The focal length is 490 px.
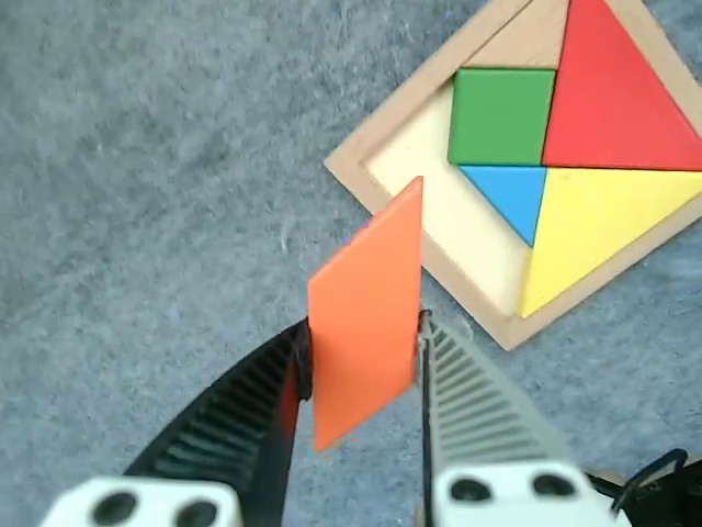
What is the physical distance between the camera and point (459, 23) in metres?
0.182

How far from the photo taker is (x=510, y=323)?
8.70 inches

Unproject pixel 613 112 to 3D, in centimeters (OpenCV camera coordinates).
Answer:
(9.7, -5.6, 18.3)

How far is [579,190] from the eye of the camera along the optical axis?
195 millimetres

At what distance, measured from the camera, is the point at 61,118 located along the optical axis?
0.199m

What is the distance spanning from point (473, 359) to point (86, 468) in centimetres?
25.5

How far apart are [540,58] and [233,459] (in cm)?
16.6

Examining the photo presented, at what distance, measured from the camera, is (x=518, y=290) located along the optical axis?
21.9 centimetres

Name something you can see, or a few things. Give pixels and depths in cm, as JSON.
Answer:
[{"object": "tray", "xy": [357, 175], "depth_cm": 19.7}, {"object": "orange parallelogram", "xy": [368, 312], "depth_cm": 12.6}]

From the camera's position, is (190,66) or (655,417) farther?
(655,417)

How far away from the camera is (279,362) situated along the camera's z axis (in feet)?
0.373

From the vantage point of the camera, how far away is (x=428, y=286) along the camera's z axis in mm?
223

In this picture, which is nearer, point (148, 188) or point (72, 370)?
point (148, 188)

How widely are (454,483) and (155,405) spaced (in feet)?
0.712

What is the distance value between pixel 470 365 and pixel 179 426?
0.060m

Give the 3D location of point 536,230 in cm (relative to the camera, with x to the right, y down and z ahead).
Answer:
(7.6, -1.4, 20.2)

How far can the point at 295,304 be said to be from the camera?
22.9cm

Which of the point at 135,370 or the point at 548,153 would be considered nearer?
the point at 548,153
